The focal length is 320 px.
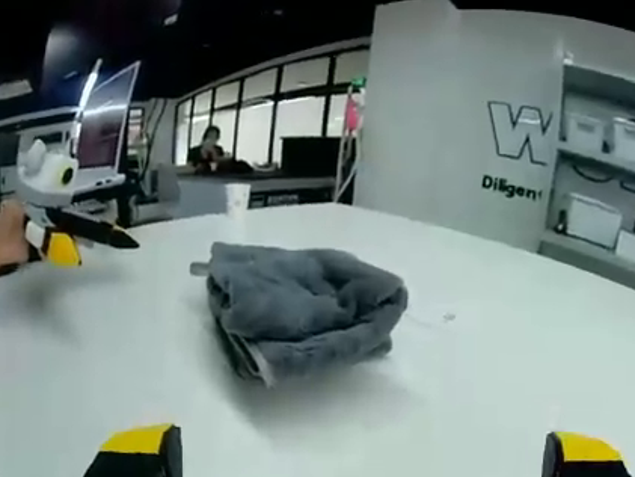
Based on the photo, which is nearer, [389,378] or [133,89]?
[389,378]

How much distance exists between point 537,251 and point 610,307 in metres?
2.034

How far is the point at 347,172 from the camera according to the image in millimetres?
2922

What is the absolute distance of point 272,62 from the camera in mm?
4261

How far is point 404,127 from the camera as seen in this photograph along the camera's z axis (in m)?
2.649

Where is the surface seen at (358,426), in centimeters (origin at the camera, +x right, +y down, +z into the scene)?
(2.5, 12.4, 18.4)

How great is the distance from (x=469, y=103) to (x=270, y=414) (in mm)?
2773

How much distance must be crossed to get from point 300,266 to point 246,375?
9.4cm

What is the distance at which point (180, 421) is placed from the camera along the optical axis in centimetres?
17.4

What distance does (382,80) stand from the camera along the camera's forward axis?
8.802 ft

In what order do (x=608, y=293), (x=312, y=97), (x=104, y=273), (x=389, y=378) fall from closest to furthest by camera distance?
(x=389, y=378) < (x=104, y=273) < (x=608, y=293) < (x=312, y=97)

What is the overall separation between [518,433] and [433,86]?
284.0cm

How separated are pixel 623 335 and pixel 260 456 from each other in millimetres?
517

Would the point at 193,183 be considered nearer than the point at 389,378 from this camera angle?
No

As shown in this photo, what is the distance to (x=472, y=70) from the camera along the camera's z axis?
2208 mm

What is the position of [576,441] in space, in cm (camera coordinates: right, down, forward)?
(8.5, 6.4, 6.2)

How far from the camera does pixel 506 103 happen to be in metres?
2.112

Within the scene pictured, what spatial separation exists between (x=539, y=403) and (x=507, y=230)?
2463 millimetres

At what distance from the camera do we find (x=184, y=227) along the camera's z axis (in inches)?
28.49

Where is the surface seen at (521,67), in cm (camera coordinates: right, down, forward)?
(157.3, -149.4, 195.0)

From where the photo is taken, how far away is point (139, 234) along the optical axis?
0.648 metres

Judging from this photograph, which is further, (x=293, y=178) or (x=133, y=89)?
(x=293, y=178)

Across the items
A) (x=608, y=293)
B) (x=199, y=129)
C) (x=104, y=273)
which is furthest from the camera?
(x=199, y=129)
